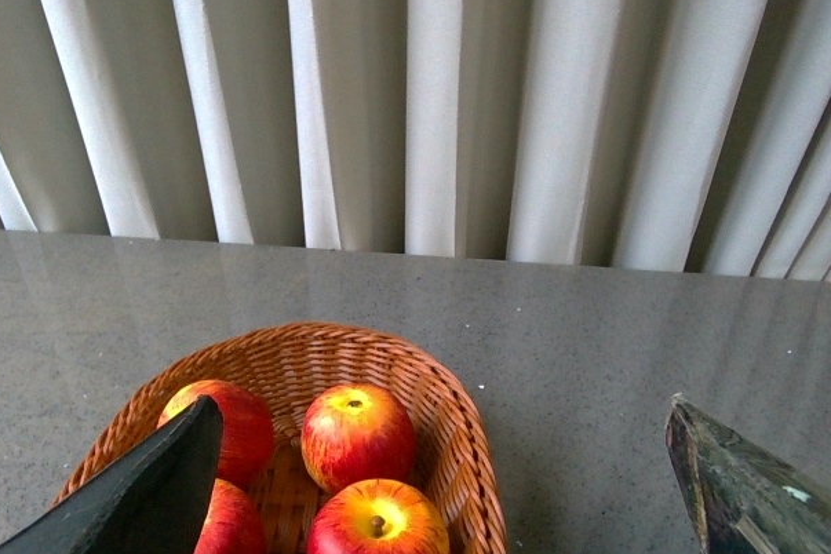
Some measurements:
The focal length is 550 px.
Estimate how far the wicker basket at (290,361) sits to the left or right of the gripper tips. Roughly is fine. 85 mm left
if the hand moves 100 mm straight ahead, does it still fall short of the wicker basket yep
